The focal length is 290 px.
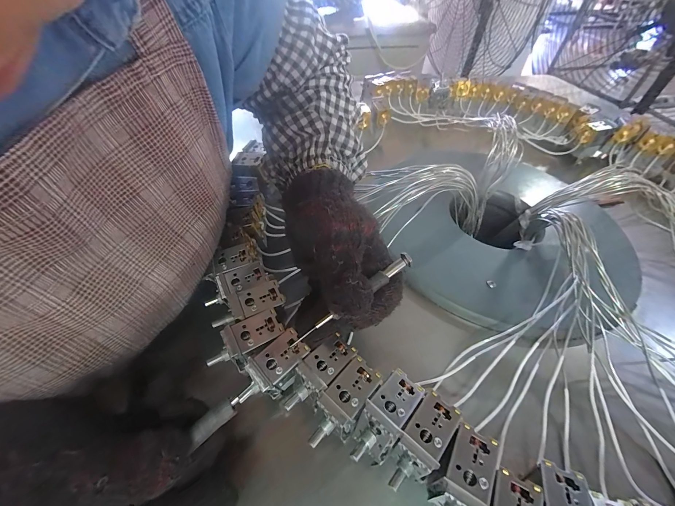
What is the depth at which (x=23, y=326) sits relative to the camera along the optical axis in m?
0.14

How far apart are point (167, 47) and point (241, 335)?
0.18m

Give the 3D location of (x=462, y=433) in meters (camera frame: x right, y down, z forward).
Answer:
(0.071, 0.103, 0.164)

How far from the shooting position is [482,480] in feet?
0.49

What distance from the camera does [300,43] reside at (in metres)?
0.25

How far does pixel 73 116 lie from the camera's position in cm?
13.3

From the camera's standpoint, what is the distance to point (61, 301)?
0.474ft

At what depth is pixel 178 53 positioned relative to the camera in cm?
16.7

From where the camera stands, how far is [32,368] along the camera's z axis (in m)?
0.15

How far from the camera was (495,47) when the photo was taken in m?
1.17

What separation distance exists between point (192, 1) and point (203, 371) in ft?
0.86

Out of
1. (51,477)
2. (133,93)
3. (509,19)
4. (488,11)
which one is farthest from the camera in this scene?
(488,11)

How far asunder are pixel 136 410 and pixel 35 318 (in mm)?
77

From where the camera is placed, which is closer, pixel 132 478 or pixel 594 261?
pixel 132 478

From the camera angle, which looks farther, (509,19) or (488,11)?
(488,11)

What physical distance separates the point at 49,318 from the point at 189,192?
101mm

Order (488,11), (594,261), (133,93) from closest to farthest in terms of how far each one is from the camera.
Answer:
(133,93)
(594,261)
(488,11)

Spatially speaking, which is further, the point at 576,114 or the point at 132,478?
the point at 576,114

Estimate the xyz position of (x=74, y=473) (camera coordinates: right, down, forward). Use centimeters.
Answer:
(-12.0, 10.1, 13.2)

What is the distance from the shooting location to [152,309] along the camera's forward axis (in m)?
0.19

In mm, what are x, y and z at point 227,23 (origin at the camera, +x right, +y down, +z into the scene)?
(-74, -154, 194)

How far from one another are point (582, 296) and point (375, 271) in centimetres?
19.5

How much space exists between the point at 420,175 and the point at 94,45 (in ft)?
0.92
